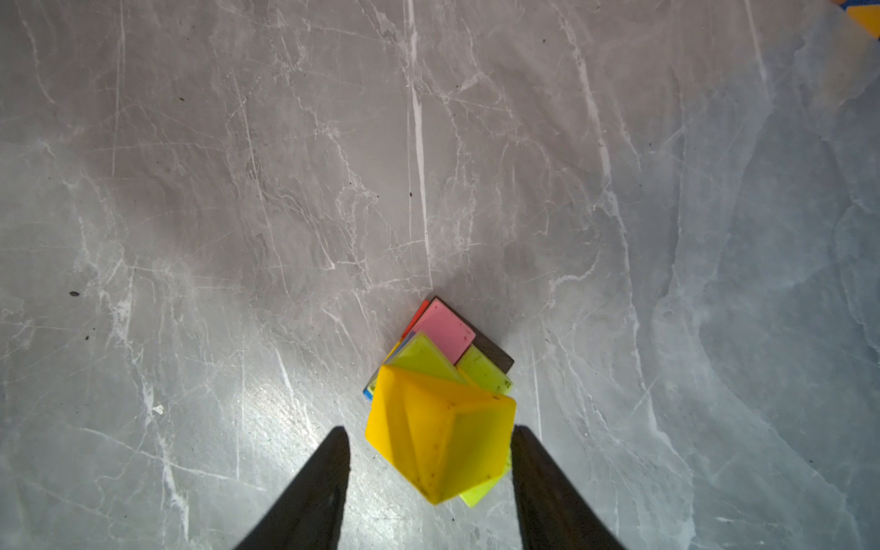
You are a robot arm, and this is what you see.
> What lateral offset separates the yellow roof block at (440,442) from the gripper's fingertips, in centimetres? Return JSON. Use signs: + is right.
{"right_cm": 0.4}
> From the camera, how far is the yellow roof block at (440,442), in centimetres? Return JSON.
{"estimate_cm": 9.5}
